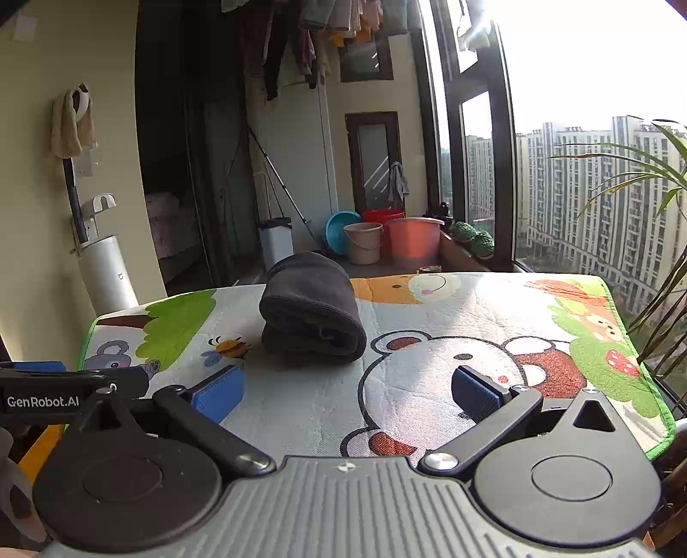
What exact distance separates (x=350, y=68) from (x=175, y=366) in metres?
2.71

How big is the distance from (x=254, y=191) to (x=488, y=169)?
1.87m

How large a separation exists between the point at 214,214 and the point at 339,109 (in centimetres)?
139.9

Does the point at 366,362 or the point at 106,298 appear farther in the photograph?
the point at 106,298

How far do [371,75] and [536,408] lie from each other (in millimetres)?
2848

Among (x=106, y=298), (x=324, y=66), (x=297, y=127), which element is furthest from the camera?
(x=297, y=127)

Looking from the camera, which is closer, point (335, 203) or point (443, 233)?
point (443, 233)

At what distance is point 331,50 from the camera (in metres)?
2.13

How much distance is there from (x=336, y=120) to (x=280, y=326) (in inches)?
99.37

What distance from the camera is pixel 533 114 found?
103.5cm

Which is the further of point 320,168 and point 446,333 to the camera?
point 320,168

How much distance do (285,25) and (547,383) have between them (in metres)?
2.19

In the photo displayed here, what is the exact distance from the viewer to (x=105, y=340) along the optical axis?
1.324 feet

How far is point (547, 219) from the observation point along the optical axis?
3.678 ft

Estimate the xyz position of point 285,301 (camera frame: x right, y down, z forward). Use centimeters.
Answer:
(-6.3, 1.0, 32.4)

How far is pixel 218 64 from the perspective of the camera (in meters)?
1.83

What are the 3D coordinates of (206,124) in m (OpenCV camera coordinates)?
(-0.867, -1.028, 1.647)

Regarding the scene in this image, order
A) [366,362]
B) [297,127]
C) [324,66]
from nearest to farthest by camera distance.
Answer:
1. [366,362]
2. [324,66]
3. [297,127]

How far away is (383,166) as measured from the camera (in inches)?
100.81

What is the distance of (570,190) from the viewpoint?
0.96m

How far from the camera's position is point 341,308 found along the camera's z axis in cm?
33.3

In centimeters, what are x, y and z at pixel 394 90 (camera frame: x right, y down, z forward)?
(39.2, -168.1, 229.8)

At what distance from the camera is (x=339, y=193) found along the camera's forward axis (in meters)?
2.63
